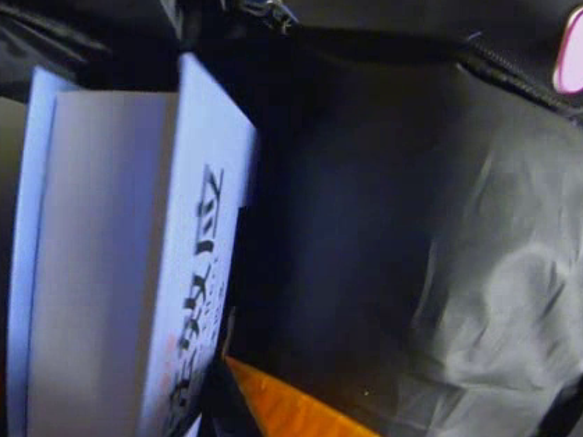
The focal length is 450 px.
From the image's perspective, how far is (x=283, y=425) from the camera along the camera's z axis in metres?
0.11

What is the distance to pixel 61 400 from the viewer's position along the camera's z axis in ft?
0.27

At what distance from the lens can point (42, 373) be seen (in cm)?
8.1

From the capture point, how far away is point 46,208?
78 millimetres
